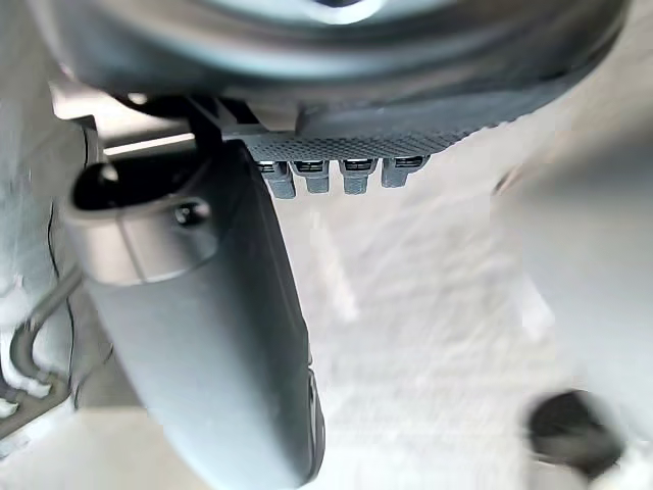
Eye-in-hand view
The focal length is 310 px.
Query: What's the z-distance of point <463, 233> from the camera, in m? A rough figure will do. Reply in plain English.
Result: The camera sees point <463, 233> at a depth of 0.61 meters.
Query: how much further is point <275, 274> than point <90, 277> from the cam
I need it in m. A rough figure will do. Reply in plain English.
Result: Subtracting the depth of point <90, 277> from that of point <275, 274> gives 0.02 meters.
Query: i need the depth for point <475, 239>
I need it in m. A rough figure will do. Reply in plain English.
Result: Looking through the camera, point <475, 239> is about 0.60 meters away.
Query: Can you measure point <475, 239> to point <275, 274>, in m? A rough figure will do. Reply in plain English.
Result: Measured in 3D, the distance from point <475, 239> to point <275, 274> is 0.60 meters.
Query: In terms of depth, which comes first from the camera: point <535, 371> or point <335, 139>? Reply in plain English.
Result: Of point <535, 371> and point <335, 139>, the camera is closer to point <335, 139>.
Query: What's the range from the camera to point <325, 156>, in m? A rough figure will do. Reply in plain English.
Result: Point <325, 156> sits 0.09 meters from the camera.
